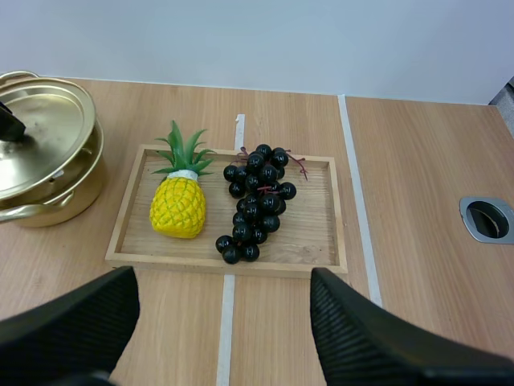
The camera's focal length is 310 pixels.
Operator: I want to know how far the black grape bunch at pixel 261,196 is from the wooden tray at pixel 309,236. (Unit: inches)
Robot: 3.1 inches
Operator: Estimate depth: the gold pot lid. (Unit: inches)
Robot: 13.9 inches
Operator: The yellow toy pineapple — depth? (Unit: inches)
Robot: 12.6 inches
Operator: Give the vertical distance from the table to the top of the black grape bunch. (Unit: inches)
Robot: 2.8 inches
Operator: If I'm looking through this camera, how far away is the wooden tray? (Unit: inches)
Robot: 14.7 inches
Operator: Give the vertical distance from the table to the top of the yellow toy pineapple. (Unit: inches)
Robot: 2.8 inches
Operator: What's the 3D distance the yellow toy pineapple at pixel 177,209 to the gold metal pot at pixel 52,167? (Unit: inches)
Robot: 5.2 inches
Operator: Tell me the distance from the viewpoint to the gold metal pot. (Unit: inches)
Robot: 12.2 inches
